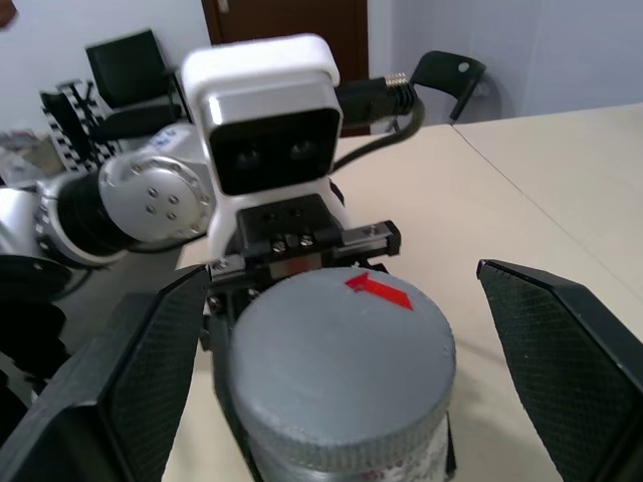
The surface at (x=552, y=318) is less than 18 cm from camera, true? Yes.
How far from the surface at (x=348, y=301) is the surface at (x=139, y=337)? 5 cm.
Estimate depth: the surface at (x=408, y=307). 10 cm.
Pick the nearer of the surface at (x=293, y=292) and the surface at (x=112, y=218). The surface at (x=293, y=292).
Is the surface at (x=139, y=337) further back in the scene than the surface at (x=348, y=301)? No.
Could you estimate how far the surface at (x=415, y=373) is from the camera? 8 cm.
